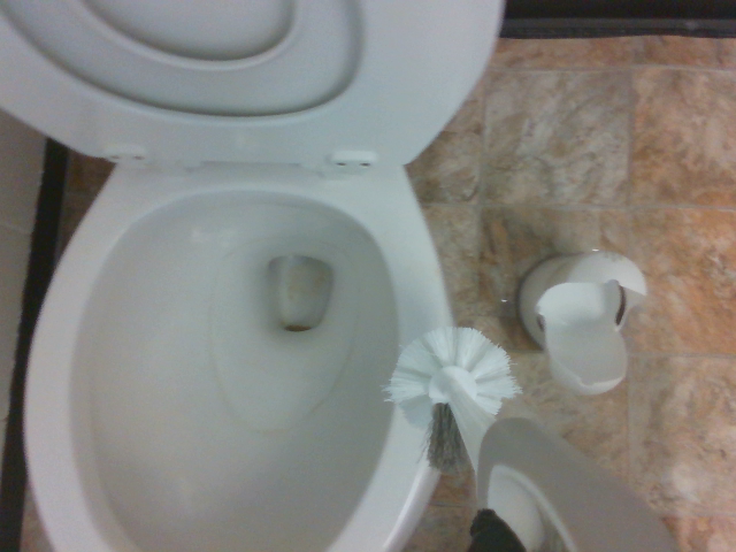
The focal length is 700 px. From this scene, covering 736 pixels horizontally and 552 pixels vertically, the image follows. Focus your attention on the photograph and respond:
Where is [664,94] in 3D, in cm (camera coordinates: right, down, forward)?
(41.9, -24.6, 100.2)

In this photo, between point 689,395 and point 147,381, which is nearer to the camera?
point 147,381

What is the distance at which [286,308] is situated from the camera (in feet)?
2.795

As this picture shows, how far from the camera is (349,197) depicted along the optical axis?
589mm

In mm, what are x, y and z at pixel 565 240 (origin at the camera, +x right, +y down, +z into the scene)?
(274, -37, 978)

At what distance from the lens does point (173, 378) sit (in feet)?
2.286

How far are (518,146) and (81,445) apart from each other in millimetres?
701

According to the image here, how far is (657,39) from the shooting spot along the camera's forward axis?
1.016m

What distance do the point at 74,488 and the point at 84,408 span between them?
0.063m

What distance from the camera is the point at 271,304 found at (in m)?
0.833

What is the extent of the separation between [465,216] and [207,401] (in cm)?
45.7

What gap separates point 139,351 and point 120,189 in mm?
163

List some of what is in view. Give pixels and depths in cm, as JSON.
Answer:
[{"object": "bowl", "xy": [82, 344], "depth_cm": 57.4}, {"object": "small white brush holder", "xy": [580, 322], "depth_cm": 87.8}]

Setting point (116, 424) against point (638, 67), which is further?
point (638, 67)

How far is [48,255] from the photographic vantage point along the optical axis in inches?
37.49

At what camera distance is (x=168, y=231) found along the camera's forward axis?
0.619 meters

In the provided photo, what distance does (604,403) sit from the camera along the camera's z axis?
3.080 feet
